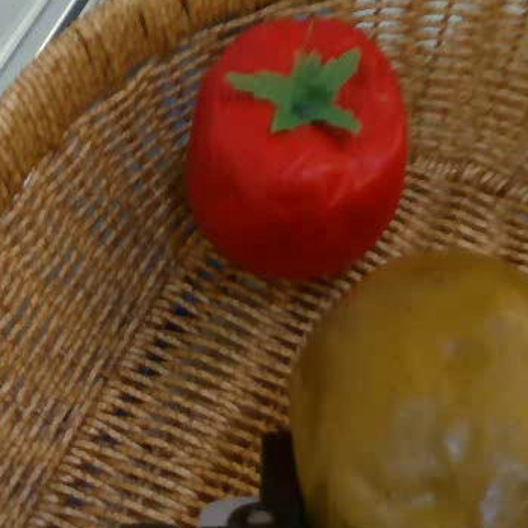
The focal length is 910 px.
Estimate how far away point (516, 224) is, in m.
0.314
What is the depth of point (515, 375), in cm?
14.7
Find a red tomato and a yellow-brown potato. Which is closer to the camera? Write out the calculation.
Red tomato: at (292, 155), depth ≈ 25.6 cm
Yellow-brown potato: at (451, 427), depth ≈ 14.1 cm
Depths: 14.1 < 25.6
Answer: yellow-brown potato
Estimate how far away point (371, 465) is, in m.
0.143
